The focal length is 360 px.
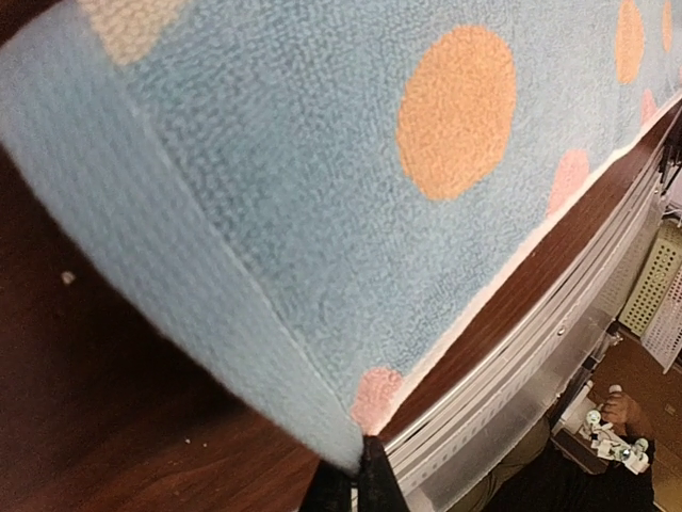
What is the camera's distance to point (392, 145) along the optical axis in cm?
7.8

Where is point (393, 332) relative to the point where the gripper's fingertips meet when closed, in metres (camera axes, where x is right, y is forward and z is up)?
(0.013, 0.018, 0.033)

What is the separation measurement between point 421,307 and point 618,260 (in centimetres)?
37.4

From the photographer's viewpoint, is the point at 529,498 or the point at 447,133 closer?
the point at 447,133

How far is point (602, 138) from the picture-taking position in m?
0.154

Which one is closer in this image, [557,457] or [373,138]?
[373,138]

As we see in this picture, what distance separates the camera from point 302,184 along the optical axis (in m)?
0.069

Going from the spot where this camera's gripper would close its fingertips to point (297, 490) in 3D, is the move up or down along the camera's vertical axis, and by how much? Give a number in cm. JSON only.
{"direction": "down", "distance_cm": 5.2}

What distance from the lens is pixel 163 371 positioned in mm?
74

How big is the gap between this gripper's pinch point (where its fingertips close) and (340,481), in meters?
0.023

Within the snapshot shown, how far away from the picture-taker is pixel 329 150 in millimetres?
69

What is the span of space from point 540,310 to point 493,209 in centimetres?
14.4

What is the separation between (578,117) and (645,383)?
3.280 ft

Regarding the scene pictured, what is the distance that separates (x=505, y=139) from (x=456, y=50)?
0.039 metres

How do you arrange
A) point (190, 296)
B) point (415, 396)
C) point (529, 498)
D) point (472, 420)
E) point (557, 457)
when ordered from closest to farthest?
point (190, 296)
point (415, 396)
point (472, 420)
point (529, 498)
point (557, 457)

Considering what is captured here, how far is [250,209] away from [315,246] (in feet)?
0.059

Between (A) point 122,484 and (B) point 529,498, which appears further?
(B) point 529,498

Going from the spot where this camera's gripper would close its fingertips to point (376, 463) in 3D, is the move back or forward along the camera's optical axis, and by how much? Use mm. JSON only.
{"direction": "back", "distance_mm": 17}

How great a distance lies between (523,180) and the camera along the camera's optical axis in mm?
120

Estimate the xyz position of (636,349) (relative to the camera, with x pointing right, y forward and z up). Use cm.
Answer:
(74.7, 71.2, -21.4)

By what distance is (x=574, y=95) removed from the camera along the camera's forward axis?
11.8cm

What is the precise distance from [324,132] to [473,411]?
0.238m

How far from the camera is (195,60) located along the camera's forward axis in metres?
0.046

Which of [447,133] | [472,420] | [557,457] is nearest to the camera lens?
[447,133]

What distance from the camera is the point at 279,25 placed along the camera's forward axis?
0.050 meters

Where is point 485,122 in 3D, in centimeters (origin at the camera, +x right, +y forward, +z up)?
(3.9, 9.2, 4.1)

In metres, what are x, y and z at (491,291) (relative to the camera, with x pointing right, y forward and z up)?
(0.060, 0.143, -0.010)
